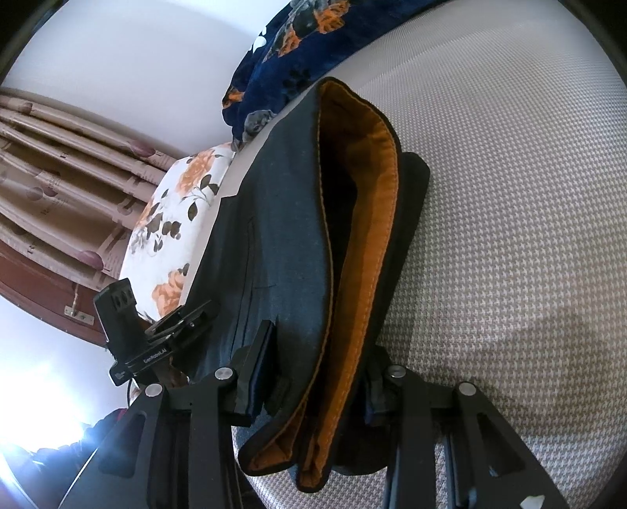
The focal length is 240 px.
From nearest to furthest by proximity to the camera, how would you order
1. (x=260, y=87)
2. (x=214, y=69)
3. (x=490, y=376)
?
(x=490, y=376) → (x=260, y=87) → (x=214, y=69)

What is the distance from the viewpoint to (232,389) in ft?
0.237

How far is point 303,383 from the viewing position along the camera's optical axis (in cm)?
8.0

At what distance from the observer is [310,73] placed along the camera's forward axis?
13.19 inches

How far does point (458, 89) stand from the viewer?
109mm

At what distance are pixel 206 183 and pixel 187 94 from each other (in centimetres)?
36.5

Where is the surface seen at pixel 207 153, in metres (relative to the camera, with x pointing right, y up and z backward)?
(-0.340, 0.369, -0.670)

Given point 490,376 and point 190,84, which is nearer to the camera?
point 490,376

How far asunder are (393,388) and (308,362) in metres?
0.032

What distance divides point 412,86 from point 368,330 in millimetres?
193

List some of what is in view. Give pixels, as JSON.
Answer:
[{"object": "pants", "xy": [282, 243]}, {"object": "orange-lined waistband", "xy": [368, 219]}]

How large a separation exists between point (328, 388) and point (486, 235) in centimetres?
8.9

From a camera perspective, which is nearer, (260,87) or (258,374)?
(258,374)

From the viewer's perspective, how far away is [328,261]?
0.088 metres

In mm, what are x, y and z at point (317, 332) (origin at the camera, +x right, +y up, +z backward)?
(2, -23, -84)

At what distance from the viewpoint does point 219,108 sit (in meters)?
0.648

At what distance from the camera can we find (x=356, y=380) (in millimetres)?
76

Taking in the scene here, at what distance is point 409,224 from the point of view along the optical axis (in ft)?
0.358
